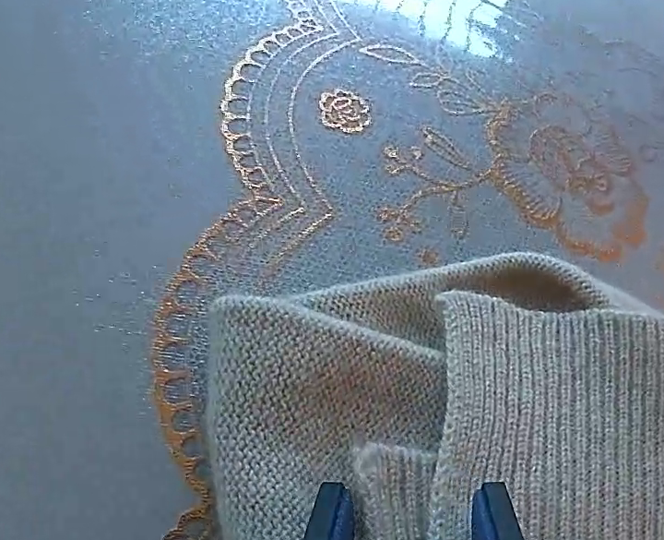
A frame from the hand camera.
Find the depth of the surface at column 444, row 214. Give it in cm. 19 cm
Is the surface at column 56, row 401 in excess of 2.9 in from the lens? Yes
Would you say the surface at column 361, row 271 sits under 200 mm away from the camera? Yes
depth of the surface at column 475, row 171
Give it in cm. 21 cm
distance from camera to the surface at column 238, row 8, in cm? 22 cm
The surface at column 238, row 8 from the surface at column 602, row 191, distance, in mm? 172 mm
